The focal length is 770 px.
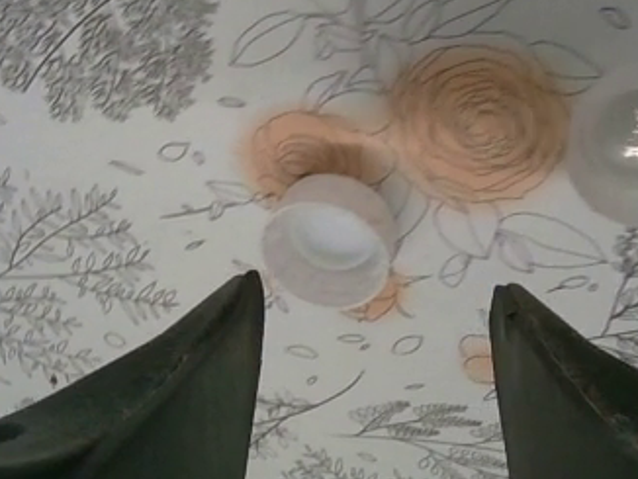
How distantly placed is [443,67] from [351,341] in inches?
3.34

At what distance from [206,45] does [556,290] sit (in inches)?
3.92

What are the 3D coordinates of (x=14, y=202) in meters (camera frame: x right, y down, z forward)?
(-0.082, -0.010, 0.215)

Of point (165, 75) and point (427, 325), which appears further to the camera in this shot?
point (427, 325)

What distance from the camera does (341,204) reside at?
0.170 meters

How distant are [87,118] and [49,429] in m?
0.126

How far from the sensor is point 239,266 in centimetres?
20.7

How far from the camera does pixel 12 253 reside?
0.228 m

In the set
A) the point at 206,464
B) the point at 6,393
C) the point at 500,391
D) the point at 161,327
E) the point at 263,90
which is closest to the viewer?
the point at 206,464

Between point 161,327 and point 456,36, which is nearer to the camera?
point 456,36

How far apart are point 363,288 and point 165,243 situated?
0.192ft

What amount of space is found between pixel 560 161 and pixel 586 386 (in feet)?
0.269

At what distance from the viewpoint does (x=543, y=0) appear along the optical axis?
14.3 centimetres

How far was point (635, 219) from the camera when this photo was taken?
0.543 ft

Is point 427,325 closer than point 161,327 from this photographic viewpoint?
Yes

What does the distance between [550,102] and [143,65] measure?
92 mm

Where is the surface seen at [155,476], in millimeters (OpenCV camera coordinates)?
(-17, 24, 82)

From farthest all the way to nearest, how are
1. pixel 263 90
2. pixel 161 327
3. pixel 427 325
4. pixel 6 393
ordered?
pixel 6 393, pixel 161 327, pixel 427 325, pixel 263 90

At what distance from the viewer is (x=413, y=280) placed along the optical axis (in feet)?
0.633

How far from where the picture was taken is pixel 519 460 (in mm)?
114

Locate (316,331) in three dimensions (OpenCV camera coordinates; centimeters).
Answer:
(0.0, 2.5, 21.3)

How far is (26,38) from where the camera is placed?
18.2 cm

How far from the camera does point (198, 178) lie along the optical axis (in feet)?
0.633
